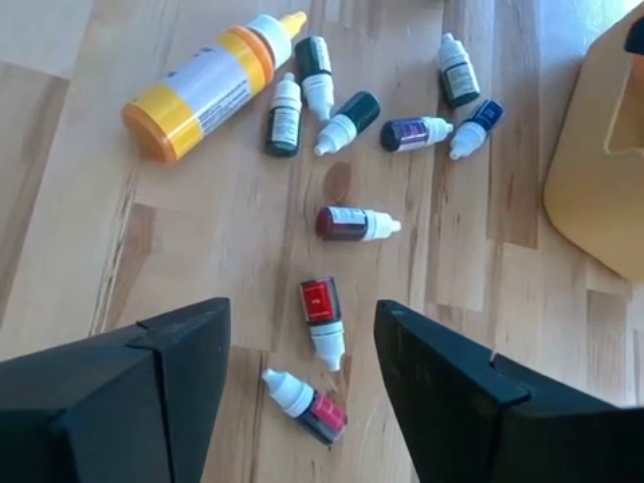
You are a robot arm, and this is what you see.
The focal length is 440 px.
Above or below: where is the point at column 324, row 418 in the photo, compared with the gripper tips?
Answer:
The point at column 324, row 418 appears below the gripper tips in the photo.
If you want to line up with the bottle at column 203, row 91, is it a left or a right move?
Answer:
Should be left.
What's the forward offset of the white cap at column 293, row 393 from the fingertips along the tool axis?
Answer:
Approx. 3.1 in.
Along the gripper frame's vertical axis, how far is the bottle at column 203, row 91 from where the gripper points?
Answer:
You'd move 2.0 in up.
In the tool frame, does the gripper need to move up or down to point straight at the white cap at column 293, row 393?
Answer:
Go down.
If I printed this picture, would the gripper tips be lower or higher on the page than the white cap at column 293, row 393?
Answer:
The gripper tips are higher in the picture.
